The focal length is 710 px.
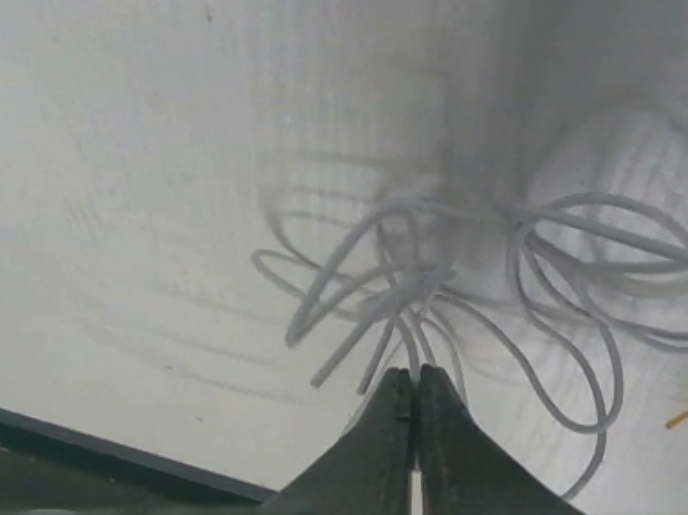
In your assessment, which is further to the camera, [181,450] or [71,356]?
[181,450]

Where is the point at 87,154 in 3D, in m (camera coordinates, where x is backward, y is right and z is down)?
(-0.170, -0.058, -0.023)

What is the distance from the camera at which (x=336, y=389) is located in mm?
205

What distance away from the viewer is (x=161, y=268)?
0.192 meters

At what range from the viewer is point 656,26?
0.102 m

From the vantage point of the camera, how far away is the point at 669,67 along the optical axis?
0.347 feet

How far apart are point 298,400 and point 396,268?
75 millimetres

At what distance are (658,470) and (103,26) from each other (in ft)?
0.554

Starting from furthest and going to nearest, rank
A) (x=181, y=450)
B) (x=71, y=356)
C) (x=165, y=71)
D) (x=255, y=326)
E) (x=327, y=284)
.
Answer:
(x=181, y=450)
(x=71, y=356)
(x=255, y=326)
(x=327, y=284)
(x=165, y=71)

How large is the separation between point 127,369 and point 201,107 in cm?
12.2

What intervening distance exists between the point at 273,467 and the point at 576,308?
5.85 inches

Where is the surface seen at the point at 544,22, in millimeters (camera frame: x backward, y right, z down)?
(-109, 31, -37)

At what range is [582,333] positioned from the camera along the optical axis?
6.03 inches

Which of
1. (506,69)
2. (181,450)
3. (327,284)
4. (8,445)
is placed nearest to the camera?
(506,69)

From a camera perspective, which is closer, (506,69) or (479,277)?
(506,69)

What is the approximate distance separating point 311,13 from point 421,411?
70 mm

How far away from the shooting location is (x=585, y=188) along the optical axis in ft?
0.416

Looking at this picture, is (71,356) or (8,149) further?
(71,356)

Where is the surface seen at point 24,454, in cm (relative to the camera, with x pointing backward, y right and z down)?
(-33.1, -14.4, 9.0)

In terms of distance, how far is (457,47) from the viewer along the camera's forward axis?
117mm

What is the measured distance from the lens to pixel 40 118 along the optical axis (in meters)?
0.167

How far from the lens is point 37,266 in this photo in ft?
0.698
